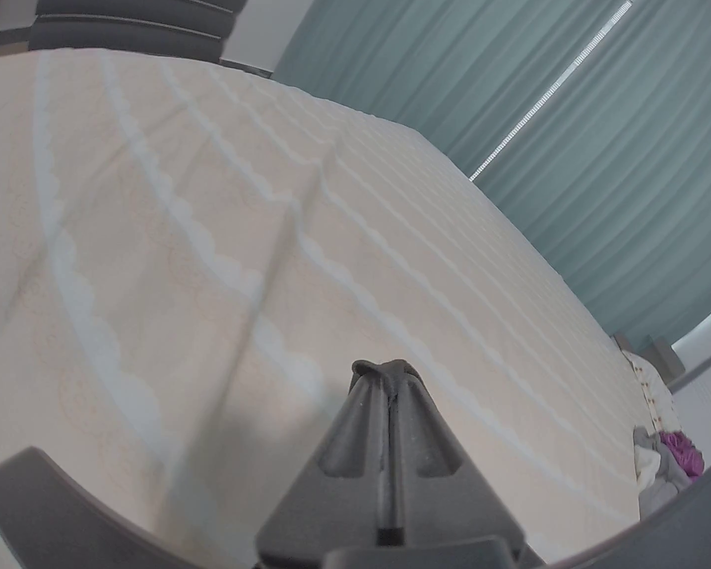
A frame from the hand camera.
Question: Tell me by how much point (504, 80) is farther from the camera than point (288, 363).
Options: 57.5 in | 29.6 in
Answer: 29.6 in

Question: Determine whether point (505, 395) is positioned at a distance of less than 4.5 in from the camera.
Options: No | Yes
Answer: No

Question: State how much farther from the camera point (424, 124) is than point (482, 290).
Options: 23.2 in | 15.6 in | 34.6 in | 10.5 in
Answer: 34.6 in

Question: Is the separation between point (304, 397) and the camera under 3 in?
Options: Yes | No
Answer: No

